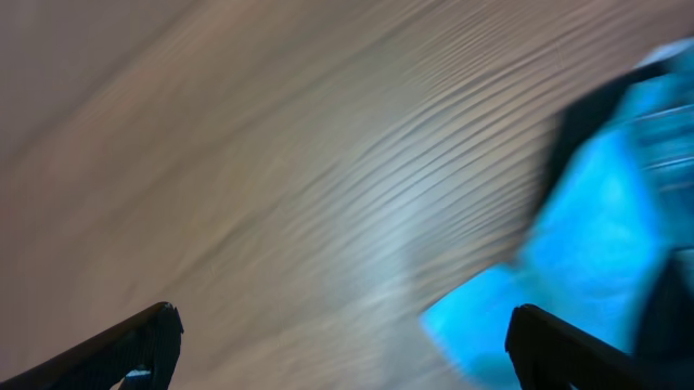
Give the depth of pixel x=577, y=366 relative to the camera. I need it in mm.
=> 69 millimeters
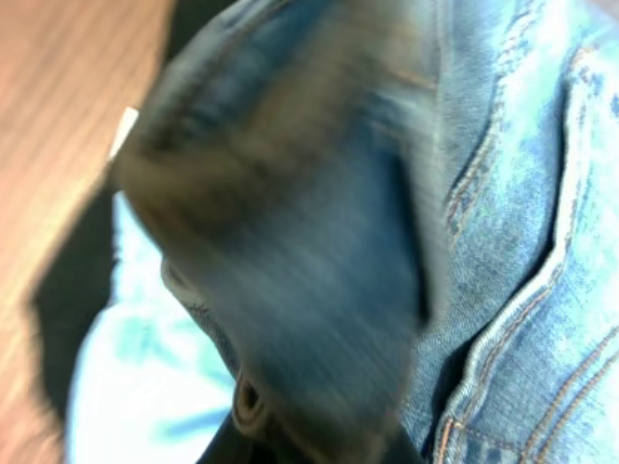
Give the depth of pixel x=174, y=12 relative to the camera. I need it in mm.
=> 211 millimeters
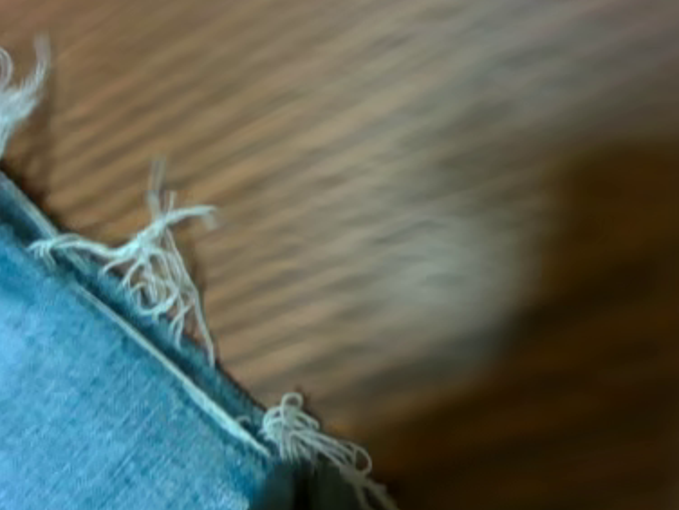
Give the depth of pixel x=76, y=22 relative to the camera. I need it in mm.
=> 101 millimeters
